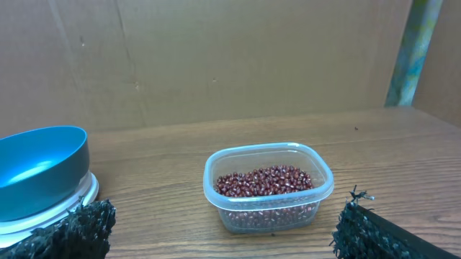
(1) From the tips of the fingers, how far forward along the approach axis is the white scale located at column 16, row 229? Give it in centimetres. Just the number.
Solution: 13.7
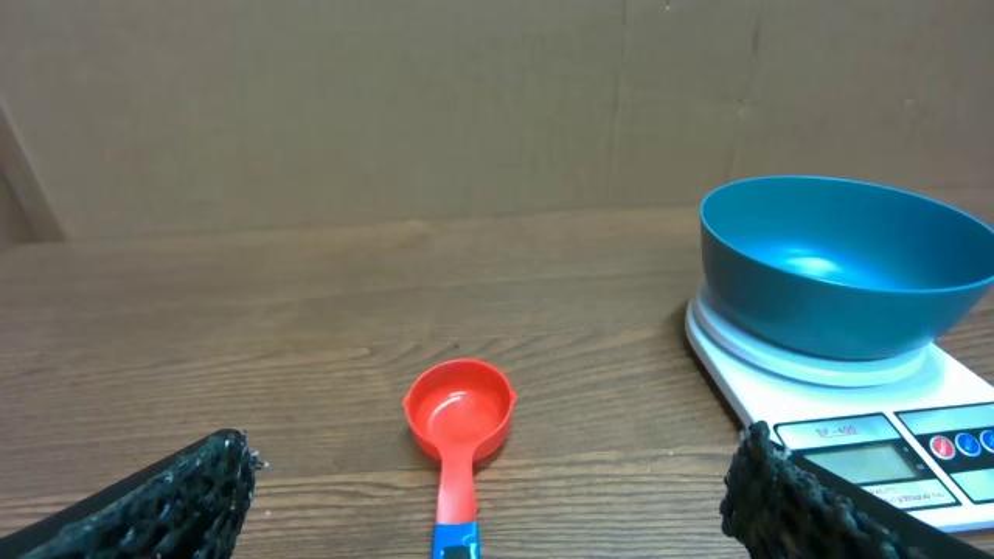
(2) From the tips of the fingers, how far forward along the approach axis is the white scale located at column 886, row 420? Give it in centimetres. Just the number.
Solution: 14.9
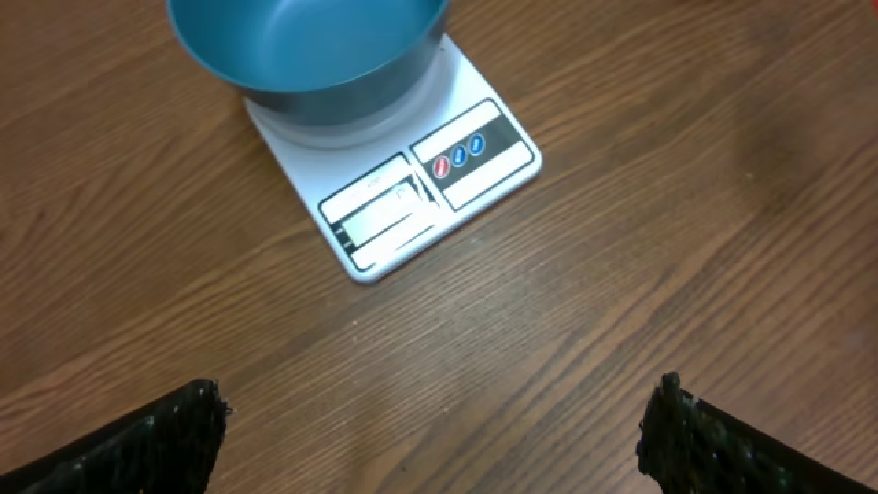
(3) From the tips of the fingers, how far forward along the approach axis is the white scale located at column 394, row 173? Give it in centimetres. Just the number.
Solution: 21.9
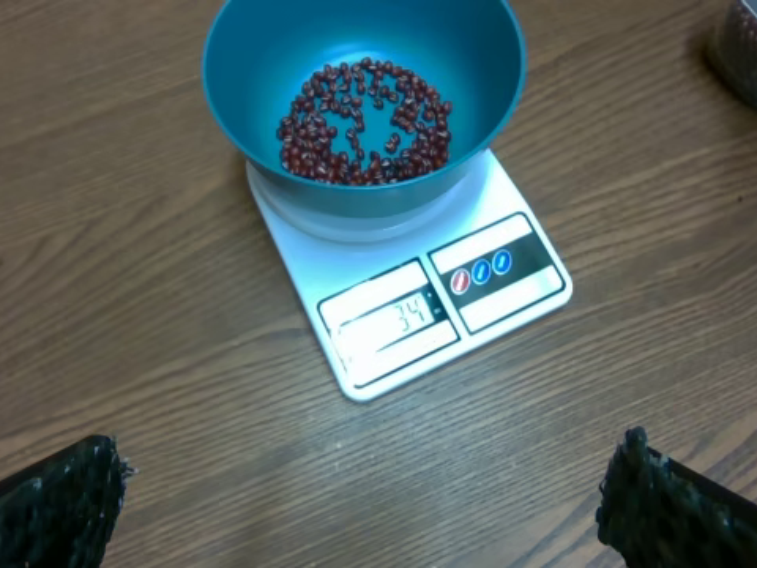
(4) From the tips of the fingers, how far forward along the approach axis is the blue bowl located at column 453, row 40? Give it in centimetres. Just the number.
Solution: 27.7
